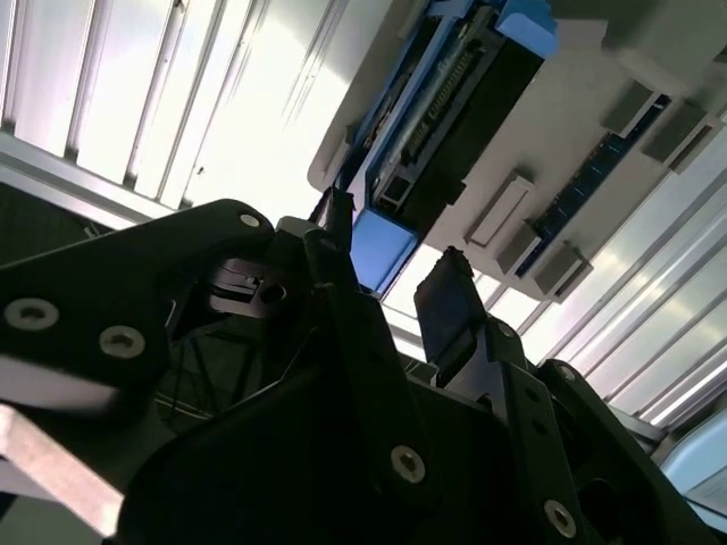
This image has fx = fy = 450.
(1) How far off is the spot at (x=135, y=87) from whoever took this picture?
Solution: 0.278 m
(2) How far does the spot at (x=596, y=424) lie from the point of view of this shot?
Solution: 0.100 m
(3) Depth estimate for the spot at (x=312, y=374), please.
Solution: 0.082 m
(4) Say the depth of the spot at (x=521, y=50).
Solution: 0.126 m
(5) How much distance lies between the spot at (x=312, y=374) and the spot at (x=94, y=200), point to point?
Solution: 0.300 m
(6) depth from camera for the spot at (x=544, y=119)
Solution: 0.278 m
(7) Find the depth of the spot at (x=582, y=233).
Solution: 0.319 m
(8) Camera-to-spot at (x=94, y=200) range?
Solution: 0.314 m
